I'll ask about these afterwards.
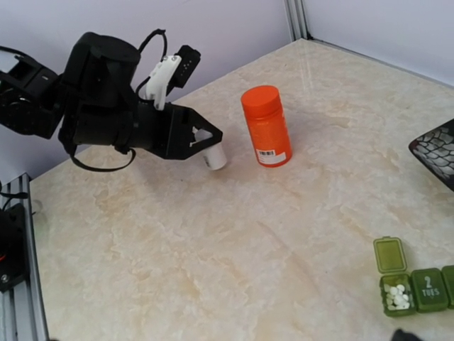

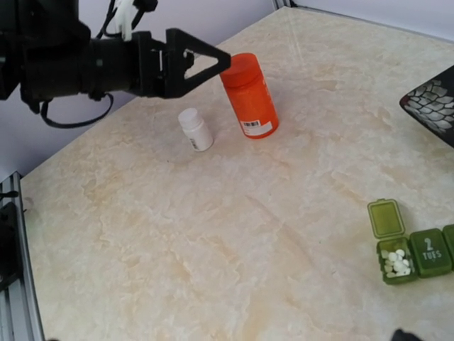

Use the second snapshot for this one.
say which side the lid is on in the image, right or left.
Right

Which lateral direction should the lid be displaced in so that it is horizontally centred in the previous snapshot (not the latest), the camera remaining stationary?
Left

